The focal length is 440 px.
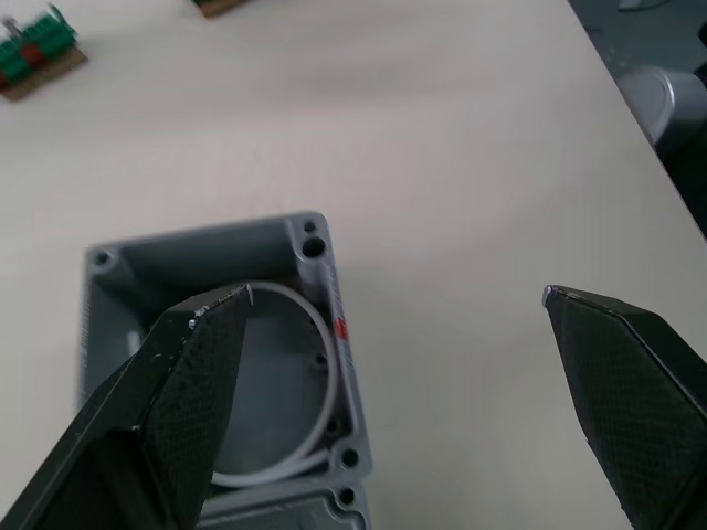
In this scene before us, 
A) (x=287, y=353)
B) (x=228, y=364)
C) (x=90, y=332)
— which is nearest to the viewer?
(x=228, y=364)

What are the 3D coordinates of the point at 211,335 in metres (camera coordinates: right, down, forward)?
(-0.025, 0.012, 0.076)

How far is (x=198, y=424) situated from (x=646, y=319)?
0.251 ft

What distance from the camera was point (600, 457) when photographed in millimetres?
81

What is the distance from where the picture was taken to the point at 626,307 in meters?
0.078

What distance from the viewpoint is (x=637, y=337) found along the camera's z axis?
69 mm

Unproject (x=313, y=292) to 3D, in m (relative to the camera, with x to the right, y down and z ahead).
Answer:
(-0.013, 0.009, 0.139)

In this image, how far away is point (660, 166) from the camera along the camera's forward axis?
0.205m

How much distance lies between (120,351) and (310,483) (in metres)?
0.070

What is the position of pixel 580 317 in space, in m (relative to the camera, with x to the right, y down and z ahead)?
(0.046, 0.011, 0.087)

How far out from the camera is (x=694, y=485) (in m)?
0.058

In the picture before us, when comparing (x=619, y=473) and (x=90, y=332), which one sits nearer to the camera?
(x=619, y=473)

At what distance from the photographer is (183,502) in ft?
0.213

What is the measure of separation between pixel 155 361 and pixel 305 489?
6.7cm

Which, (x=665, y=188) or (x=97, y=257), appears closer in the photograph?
(x=97, y=257)

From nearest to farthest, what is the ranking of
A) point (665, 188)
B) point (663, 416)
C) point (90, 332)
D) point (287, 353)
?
1. point (663, 416)
2. point (90, 332)
3. point (287, 353)
4. point (665, 188)

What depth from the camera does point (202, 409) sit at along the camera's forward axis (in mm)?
70

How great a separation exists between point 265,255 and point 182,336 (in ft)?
0.244

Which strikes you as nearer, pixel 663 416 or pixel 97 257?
pixel 663 416

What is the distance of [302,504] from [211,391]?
57mm

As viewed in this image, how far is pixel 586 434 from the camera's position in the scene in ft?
0.288

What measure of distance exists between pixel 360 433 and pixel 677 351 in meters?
0.070

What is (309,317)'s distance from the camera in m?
0.152
